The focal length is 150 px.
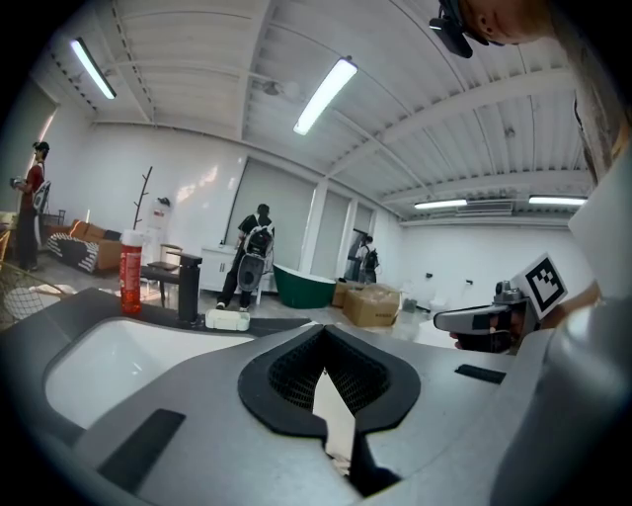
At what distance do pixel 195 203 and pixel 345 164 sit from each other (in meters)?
2.82

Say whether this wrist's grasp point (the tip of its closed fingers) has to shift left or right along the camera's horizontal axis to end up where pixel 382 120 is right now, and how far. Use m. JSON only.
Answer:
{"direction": "right", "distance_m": 0.816}

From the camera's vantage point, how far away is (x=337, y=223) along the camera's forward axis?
369.7 centimetres

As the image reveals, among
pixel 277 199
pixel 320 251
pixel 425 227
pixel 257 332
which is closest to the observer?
pixel 257 332

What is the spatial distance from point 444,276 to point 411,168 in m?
3.05

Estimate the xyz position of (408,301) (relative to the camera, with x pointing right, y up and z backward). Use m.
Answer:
(2.434, -1.404, -3.799)

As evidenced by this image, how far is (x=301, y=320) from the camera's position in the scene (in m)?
0.52

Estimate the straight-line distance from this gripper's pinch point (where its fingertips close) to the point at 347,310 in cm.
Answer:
269.8

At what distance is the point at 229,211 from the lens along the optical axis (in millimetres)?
2430

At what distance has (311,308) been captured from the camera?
2633 mm

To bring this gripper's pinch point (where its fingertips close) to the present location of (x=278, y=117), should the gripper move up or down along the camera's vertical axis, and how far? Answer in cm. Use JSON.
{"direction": "up", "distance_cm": 216.0}

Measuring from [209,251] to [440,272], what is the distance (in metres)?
5.32

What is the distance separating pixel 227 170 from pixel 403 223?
503.8cm

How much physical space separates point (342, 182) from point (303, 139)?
1.30 m

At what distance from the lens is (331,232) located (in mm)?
3629

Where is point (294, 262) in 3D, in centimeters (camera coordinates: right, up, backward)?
(-60.5, -22.0, -325.9)

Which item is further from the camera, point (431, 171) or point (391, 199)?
point (391, 199)

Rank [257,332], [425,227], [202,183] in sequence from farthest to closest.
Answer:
1. [425,227]
2. [202,183]
3. [257,332]

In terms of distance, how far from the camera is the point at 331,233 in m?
3.63

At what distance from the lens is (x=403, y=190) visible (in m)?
3.33

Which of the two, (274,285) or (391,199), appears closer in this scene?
(274,285)

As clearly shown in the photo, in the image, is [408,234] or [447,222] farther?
[408,234]

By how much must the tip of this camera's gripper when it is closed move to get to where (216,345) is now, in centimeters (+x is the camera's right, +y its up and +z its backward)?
(-25.5, -16.4, -16.5)

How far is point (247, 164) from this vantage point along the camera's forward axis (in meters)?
2.56

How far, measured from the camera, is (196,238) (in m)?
2.14

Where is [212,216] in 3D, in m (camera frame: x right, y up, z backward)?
(-1.939, 0.630, -2.278)

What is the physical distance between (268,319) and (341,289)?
2529 mm
